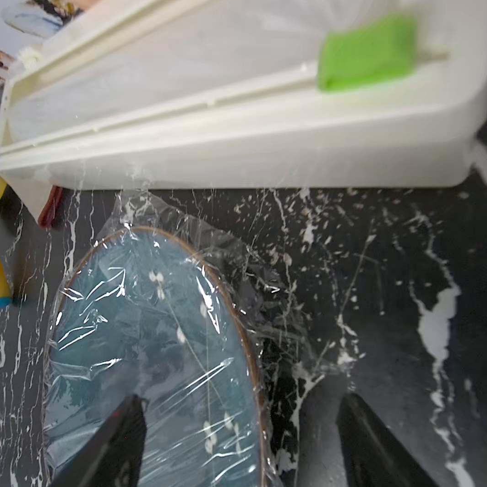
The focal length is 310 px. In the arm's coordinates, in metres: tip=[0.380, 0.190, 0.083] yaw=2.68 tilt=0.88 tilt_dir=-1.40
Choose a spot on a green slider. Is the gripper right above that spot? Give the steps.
Green slider: at (363, 53)
Spot straight below the gripper: (330, 371)
Gap right in the picture ~ 0.047 m
Gap up in the picture ~ 0.083 m
Picture right, in the arm's axes = (cos(yaw), sin(yaw)) = (cos(2.68), sin(2.68)) = (-0.895, 0.445)
Picture up, in the arm's axes = (-sin(yaw), cos(yaw)) = (-0.445, -0.895)
Move = gap right * picture right + gap up * picture up = 0.047 * (-0.895, 0.445) + 0.083 * (-0.445, -0.895) = (-0.079, -0.053) m
New position = tip + move = (0.380, 0.190) + (-0.079, -0.053) = (0.301, 0.137) m
Distance to move = sqrt((-0.079)**2 + (-0.053)**2) = 0.095 m
Lined up (within 0.02 m)? 0.095 >= 0.02, so no
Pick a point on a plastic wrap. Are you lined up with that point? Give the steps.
Plastic wrap: at (235, 260)
Spot straight below the gripper: (330, 371)
Gap right in the picture ~ -0.058 m
Gap up in the picture ~ 0.055 m
Picture right, in the arm's axes = (cos(yaw), sin(yaw)) = (cos(2.68), sin(2.68)) = (-0.895, 0.445)
Picture up, in the arm's axes = (-sin(yaw), cos(yaw)) = (-0.445, -0.895)
Move = gap right * picture right + gap up * picture up = -0.058 * (-0.895, 0.445) + 0.055 * (-0.445, -0.895) = (0.027, -0.075) m
New position = tip + move = (0.380, 0.190) + (0.027, -0.075) = (0.407, 0.115) m
Distance to move = sqrt(0.027**2 + (-0.075)**2) = 0.080 m
Lined up (within 0.02 m)? 0.080 >= 0.02, so no
